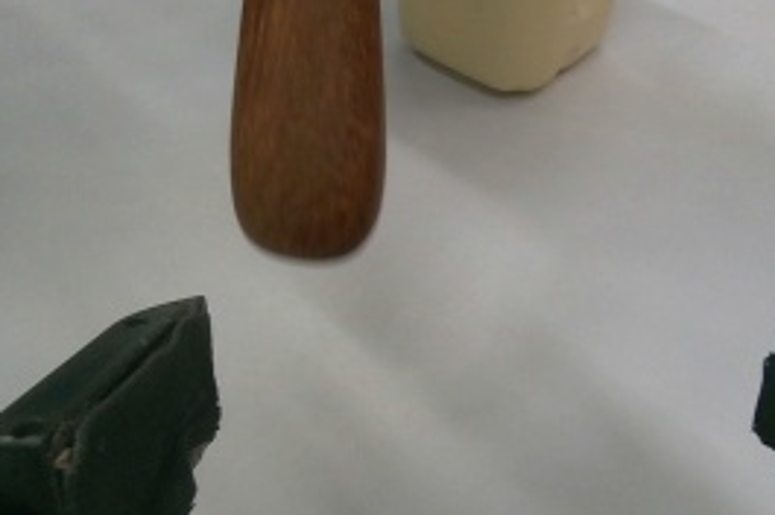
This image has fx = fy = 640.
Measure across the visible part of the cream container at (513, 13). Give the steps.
Physical size ≈ 9.3 cm
Edges: (402, 19), (606, 19)
Size in pixels = 606 - 402 = 204 px
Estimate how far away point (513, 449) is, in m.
0.187
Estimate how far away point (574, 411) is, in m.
0.195
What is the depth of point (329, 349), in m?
0.207
